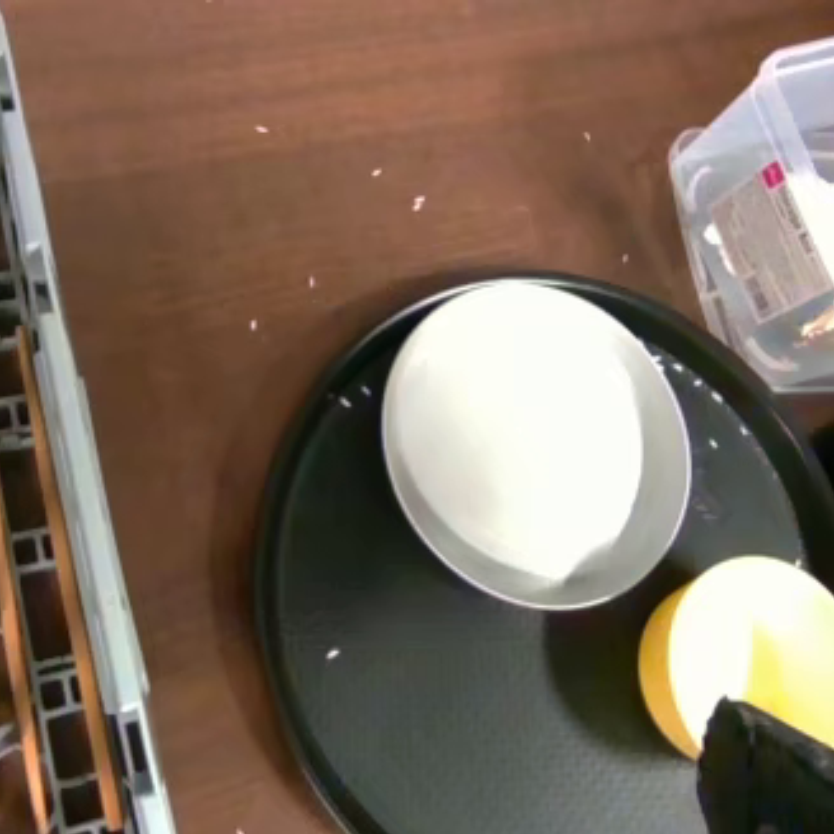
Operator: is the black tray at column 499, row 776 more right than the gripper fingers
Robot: Yep.
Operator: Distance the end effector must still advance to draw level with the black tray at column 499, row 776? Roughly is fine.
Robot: Estimated 0.24 metres.
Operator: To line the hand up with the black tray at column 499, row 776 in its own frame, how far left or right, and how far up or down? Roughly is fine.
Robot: Go 0.10 metres right and 0.26 metres down.
